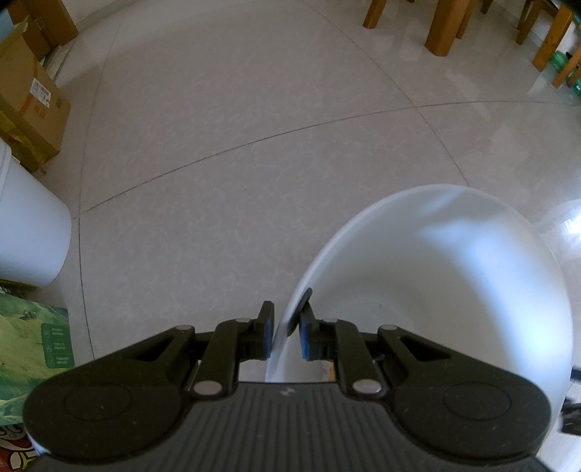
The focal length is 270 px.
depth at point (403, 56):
513 mm
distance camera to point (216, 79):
465 mm
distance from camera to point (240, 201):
379 mm
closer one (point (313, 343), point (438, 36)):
point (313, 343)
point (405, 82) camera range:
480 mm
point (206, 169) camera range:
396 mm
